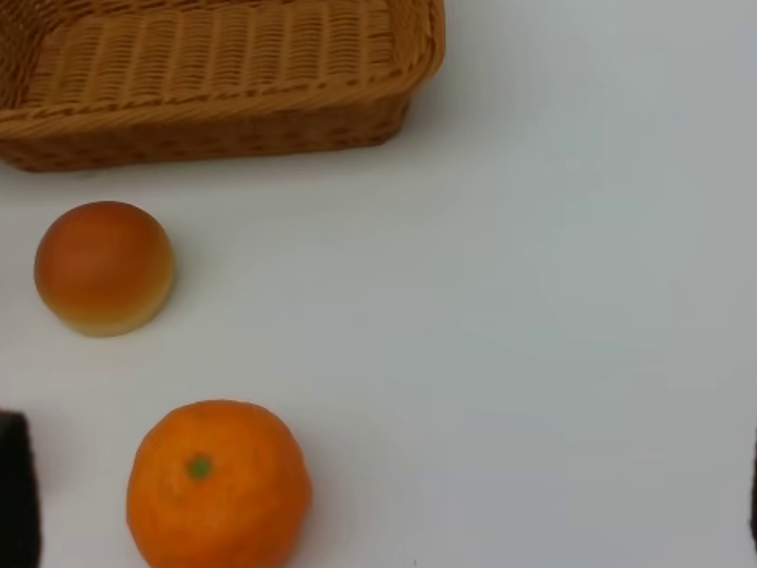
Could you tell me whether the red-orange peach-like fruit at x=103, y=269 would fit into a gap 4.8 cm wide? No
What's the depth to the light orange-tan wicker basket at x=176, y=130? 51.9 cm
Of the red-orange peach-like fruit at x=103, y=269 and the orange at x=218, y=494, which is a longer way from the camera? The red-orange peach-like fruit
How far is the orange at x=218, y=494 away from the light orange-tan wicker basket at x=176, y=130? 22.6 cm
